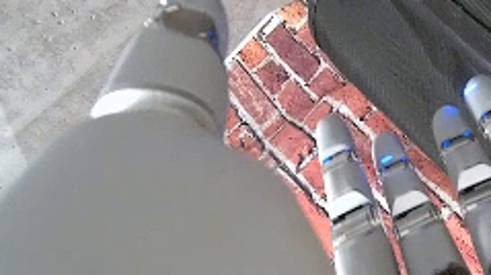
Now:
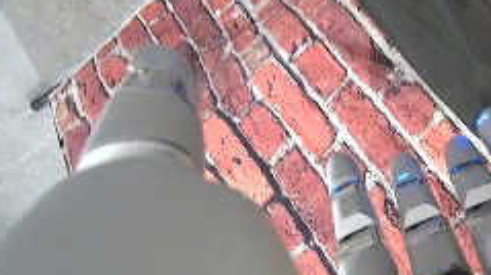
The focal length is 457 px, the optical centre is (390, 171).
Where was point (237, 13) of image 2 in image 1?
[243, 133]
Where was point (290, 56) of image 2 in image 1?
[297, 166]
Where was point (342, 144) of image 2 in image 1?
hidden
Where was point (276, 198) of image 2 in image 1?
out of view
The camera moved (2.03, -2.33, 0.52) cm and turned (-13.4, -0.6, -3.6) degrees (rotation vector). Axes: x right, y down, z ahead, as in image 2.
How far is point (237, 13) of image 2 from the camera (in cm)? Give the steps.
Match in image 1: (243, 133)
Lens distortion: small, but non-square pixels can throw off triangulation
Estimated depth ≈ 97.9 cm
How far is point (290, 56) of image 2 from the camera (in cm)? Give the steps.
Match in image 1: (297, 166)
Lens distortion: small, but non-square pixels can throw off triangulation
Estimated depth ≈ 78.0 cm
